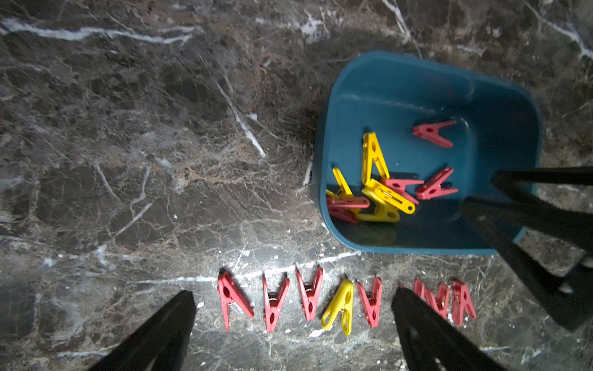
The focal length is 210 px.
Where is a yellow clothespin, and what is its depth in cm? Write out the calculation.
Pixel: (342, 302)
Opposite edges: (328, 306), (352, 308)
Size in the image = √((352 − 328)² + (308 − 306)²) = 24 px
Real size ≈ 2.9 cm
Distance = focal length × real size / size in the image = 210 × 2.9 / 24 = 25.4 cm
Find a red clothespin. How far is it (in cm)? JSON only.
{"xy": [231, 295], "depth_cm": 21.8}
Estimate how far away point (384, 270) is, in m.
0.269
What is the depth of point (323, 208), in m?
0.174
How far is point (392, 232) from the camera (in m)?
0.232
